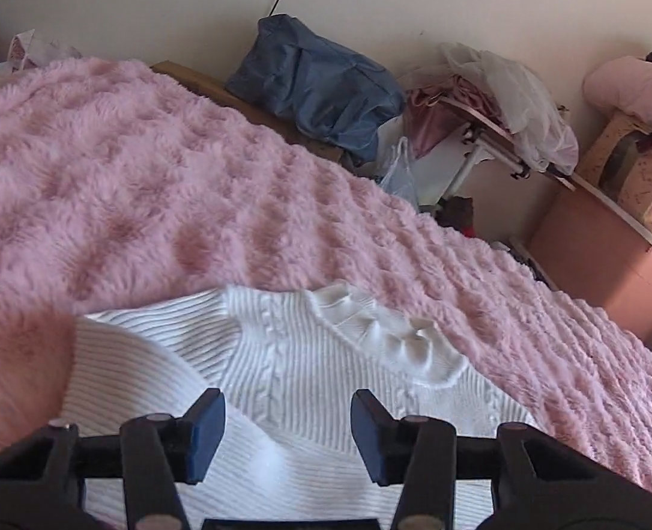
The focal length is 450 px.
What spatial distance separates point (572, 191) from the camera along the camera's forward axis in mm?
1487

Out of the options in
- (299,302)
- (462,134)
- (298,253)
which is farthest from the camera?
(462,134)

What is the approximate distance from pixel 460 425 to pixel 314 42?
3.953 ft

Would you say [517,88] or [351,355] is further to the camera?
[517,88]

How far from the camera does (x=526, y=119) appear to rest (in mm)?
1158

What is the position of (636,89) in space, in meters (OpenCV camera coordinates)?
(1.077, -0.615, 1.191)

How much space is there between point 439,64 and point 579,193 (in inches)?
26.85

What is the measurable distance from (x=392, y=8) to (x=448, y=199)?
0.701 metres

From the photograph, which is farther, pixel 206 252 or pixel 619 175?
pixel 619 175

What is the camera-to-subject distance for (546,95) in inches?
46.42

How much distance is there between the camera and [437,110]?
1509 millimetres

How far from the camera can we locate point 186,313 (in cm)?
29.0

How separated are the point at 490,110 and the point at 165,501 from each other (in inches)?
55.21

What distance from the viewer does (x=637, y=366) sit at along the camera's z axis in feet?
2.552

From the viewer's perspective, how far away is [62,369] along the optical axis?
20.9 cm

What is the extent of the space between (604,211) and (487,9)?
81.3cm

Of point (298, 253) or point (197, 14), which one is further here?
point (197, 14)

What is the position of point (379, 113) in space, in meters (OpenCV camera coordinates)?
(0.173, -0.475, 1.356)

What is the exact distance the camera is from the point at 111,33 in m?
1.346

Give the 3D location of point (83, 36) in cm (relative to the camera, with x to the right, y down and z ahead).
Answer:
(-87.6, -86.6, 133.2)

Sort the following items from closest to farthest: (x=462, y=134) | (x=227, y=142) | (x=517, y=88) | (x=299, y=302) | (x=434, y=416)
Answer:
(x=434, y=416)
(x=299, y=302)
(x=227, y=142)
(x=517, y=88)
(x=462, y=134)

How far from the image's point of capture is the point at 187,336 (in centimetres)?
27.6

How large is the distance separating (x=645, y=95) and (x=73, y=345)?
1658 mm
